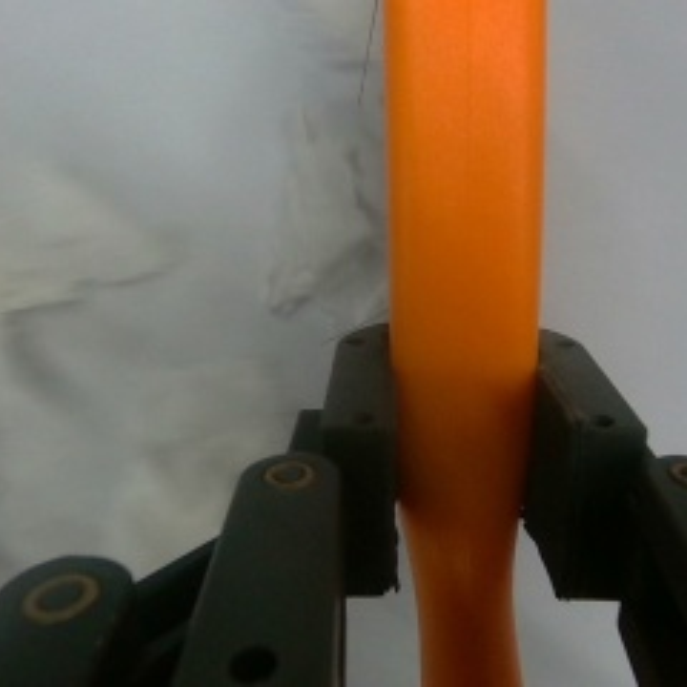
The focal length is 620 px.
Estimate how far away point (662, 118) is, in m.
0.152
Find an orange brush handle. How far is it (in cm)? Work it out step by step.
Position in the image: (462, 259)
Edge pixels: (390, 343), (536, 343)
Apparent size = 536 - 390 = 146 px
True size ≈ 2.1 cm
Distance from the camera = focal length * true size / apparent size = 620 * 2.1 / 146 = 8.9 cm
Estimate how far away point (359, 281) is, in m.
0.157
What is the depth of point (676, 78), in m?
0.151
